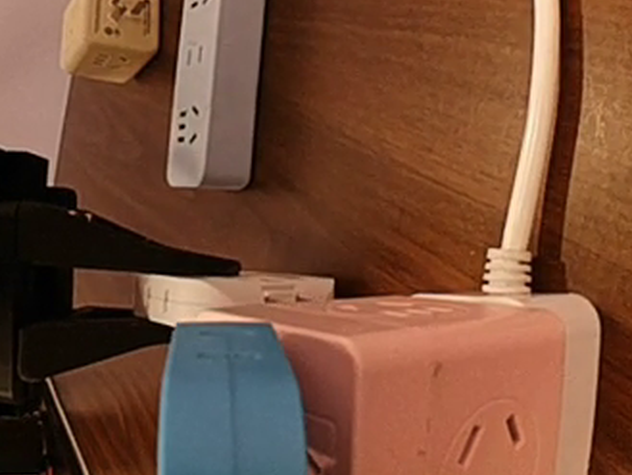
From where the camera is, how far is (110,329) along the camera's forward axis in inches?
8.45

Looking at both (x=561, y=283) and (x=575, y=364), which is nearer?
(x=575, y=364)

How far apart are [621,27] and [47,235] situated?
0.188 m

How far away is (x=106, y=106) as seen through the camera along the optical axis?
0.511 metres

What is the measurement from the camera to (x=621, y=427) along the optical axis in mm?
152

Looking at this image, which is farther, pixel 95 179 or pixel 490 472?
pixel 95 179

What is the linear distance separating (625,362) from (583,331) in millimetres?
19

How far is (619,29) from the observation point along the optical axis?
0.158m

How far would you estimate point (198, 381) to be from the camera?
0.270 ft

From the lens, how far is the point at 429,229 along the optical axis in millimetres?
214

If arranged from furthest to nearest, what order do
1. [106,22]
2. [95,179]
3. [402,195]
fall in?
[95,179] → [106,22] → [402,195]

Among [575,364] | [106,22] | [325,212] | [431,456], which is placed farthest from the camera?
[106,22]

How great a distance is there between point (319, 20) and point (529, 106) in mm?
120

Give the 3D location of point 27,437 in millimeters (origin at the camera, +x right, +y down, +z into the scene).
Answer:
(-268, 194, 557)

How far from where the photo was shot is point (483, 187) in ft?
0.645

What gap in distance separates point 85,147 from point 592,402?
50.6cm

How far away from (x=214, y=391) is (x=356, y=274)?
0.164 metres

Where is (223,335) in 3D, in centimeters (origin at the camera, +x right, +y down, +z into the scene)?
(-1.4, 1.5, 9.8)

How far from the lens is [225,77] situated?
0.969 ft

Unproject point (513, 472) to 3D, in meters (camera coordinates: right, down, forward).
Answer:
(0.043, 0.050, 0.130)

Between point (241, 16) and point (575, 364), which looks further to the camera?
point (241, 16)

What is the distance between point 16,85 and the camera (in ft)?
2.045
